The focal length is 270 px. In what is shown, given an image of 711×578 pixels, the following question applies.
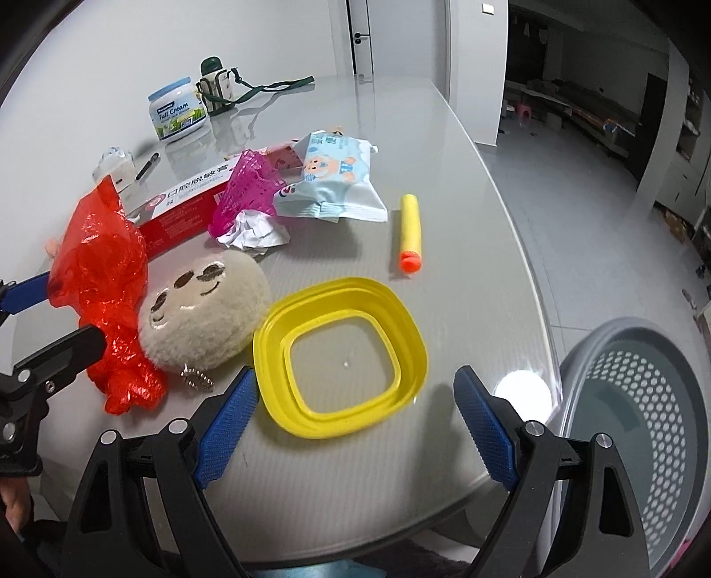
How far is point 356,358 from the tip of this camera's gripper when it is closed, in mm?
10

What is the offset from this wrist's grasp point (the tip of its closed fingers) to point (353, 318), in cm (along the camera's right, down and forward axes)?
(-0.3, -2.9, 1.7)

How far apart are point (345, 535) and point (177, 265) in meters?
0.218

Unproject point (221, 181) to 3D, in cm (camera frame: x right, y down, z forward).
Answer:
(-11.0, -10.0, 18.7)

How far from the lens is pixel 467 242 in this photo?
17.5 cm

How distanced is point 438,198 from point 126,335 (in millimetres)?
242

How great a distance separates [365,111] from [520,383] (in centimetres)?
46.2

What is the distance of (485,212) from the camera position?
194mm

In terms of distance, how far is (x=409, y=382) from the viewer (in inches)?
4.58

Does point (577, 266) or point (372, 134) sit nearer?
point (372, 134)

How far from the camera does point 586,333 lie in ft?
2.898

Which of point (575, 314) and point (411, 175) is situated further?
point (575, 314)

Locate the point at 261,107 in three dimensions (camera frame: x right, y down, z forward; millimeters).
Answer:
(-238, -489, 523)

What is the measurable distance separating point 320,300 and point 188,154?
0.464 metres

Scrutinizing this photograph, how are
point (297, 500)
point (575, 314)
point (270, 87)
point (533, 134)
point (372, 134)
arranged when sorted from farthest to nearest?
point (533, 134), point (575, 314), point (270, 87), point (372, 134), point (297, 500)

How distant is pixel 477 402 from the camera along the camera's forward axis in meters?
0.089

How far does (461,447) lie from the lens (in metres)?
0.103

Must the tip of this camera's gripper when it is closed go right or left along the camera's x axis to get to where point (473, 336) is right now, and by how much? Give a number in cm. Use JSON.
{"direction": "right", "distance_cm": 6.0}

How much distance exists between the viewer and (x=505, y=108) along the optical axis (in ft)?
7.612

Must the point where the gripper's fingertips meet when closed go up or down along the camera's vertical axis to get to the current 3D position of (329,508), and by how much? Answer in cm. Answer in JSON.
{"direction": "down", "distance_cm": 5.0}

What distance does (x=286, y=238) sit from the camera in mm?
182

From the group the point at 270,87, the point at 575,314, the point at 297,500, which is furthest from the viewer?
the point at 575,314

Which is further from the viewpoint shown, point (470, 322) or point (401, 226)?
point (401, 226)

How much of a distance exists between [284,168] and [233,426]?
25.1 centimetres

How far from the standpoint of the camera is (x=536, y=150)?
1.988 metres

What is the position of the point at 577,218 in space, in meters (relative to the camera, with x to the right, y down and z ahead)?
(1.495, -0.573, 1.332)

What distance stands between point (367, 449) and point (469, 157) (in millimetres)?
300
